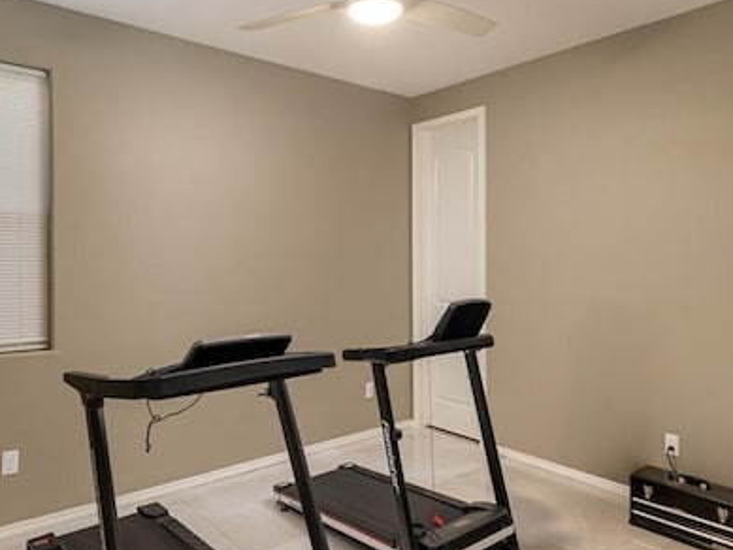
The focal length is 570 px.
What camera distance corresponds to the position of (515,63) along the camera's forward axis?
12.5 feet

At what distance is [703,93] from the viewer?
2.99 m

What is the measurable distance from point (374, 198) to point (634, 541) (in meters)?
2.71

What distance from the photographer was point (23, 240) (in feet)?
9.42

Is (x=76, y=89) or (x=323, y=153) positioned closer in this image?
(x=76, y=89)

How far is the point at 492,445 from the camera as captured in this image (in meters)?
2.86

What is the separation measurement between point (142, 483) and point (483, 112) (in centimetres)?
327

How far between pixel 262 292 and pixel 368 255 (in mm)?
961

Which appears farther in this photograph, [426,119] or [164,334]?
[426,119]

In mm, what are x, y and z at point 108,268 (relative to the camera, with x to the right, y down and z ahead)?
(-1425, -40, 3079)

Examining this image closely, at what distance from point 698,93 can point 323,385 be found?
2.89m

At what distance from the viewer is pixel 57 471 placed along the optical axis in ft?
9.61

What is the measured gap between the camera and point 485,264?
4099 mm

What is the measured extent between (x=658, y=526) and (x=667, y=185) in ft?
5.77

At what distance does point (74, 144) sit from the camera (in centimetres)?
295

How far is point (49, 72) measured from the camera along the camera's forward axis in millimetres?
2877

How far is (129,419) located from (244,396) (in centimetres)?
73

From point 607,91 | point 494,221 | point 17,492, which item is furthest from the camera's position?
point 494,221

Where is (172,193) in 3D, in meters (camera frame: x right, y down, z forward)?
(-1.15, -0.49, 3.31)

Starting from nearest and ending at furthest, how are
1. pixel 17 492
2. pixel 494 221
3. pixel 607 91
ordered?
pixel 17 492 < pixel 607 91 < pixel 494 221

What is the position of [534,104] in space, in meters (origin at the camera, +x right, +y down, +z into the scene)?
(1.10, -1.13, 3.77)

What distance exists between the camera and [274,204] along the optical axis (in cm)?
378

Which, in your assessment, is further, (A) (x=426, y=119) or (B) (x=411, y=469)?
(A) (x=426, y=119)
